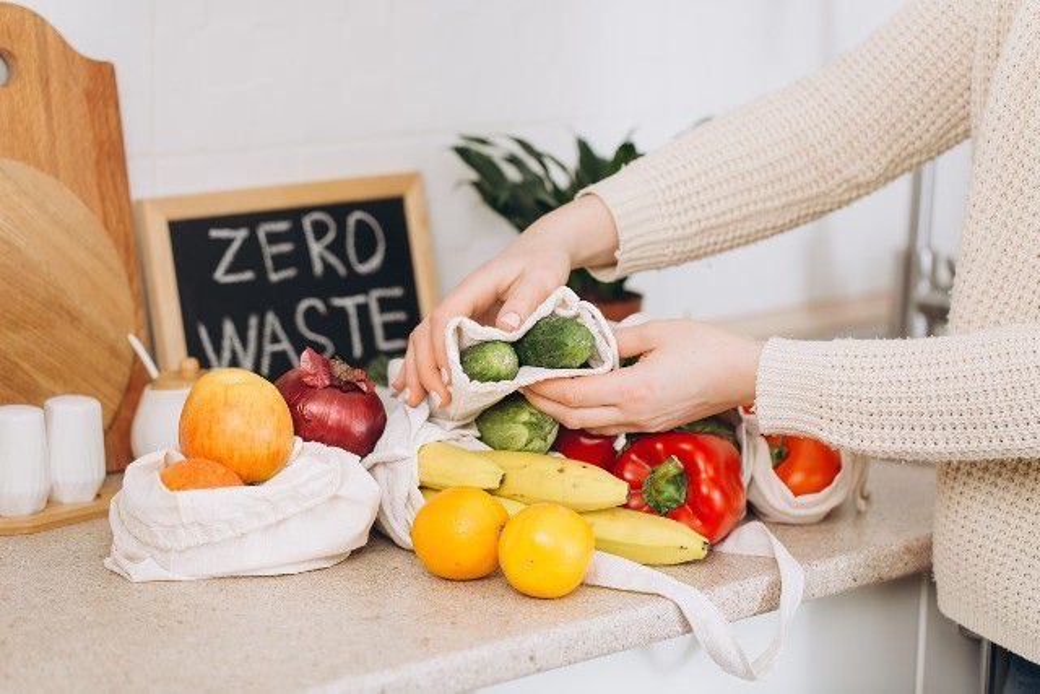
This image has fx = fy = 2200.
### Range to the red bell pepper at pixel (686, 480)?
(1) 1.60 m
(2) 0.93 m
1

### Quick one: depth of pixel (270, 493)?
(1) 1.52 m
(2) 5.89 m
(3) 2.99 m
1

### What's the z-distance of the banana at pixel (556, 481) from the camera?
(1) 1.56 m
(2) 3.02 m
1

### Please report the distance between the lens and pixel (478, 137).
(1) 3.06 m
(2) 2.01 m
2

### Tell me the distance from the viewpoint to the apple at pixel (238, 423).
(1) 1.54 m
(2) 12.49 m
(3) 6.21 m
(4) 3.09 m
1

